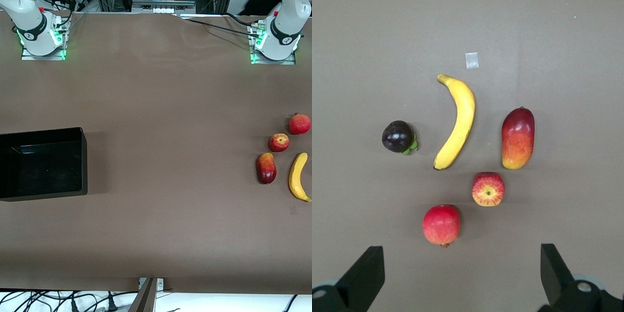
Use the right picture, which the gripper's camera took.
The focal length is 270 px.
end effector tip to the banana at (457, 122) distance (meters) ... 0.371
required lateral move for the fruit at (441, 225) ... left
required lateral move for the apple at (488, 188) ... right
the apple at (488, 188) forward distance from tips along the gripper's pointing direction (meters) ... 0.339
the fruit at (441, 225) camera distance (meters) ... 0.517
